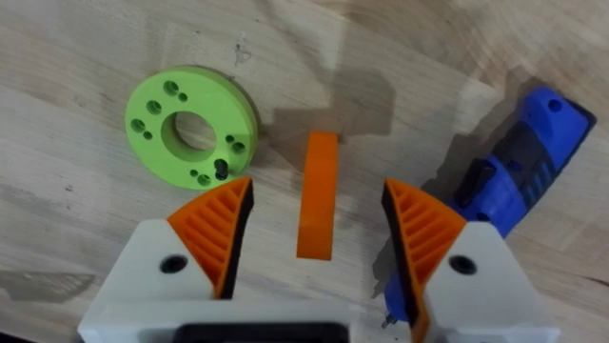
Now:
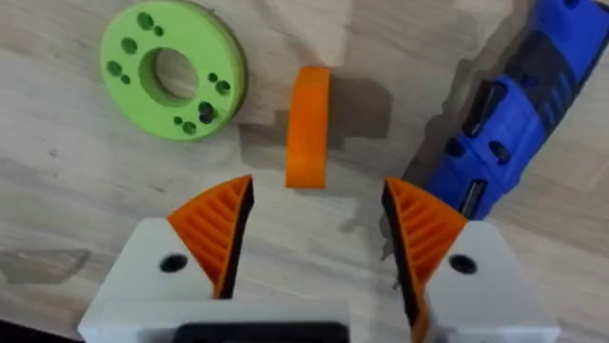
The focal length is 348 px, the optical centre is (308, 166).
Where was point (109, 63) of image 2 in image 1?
[134, 120]
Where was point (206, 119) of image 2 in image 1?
[221, 176]
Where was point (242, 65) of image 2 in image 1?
[256, 127]
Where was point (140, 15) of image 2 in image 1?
[166, 83]
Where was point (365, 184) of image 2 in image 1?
[362, 232]
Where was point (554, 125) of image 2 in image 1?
[534, 203]
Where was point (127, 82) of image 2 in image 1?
[149, 138]
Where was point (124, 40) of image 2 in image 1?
[149, 102]
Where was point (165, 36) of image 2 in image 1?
[188, 102]
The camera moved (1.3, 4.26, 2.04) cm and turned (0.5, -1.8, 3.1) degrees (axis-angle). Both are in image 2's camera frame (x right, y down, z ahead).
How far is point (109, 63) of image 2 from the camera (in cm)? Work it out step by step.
Same point in image 1: (134, 120)
Lens distortion: small
Without the rotation = (134, 120) rotated by (-0.5, 1.8, -3.1) degrees = (146, 133)
Disparity in y = 133 - 63 = 70 px
Pixels from centre = 133 - 166 = -33 px
Depth = (focal length × move down - pixels from centre × move ahead) / disparity = (348 × 4.26 - (-33) × 2.04) / 70 = (1482.48 - (-67.32)) / 70 = 1549.8 / 70 = 22.1 cm
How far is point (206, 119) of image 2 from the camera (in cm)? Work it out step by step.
Same point in image 1: (221, 176)
Lens distortion: small
Without the rotation = (221, 176) rotated by (-0.5, 1.8, -3.1) degrees = (233, 183)
Disparity in y = 183 - 119 = 64 px
Pixels from centre = 183 - 166 = 17 px
Depth = (focal length × move down - pixels from centre × move ahead) / disparity = (348 × 4.26 - 17 × 2.04) / 64 = (1482.48 - 34.68) / 64 = 1447.8 / 64 = 22.6 cm
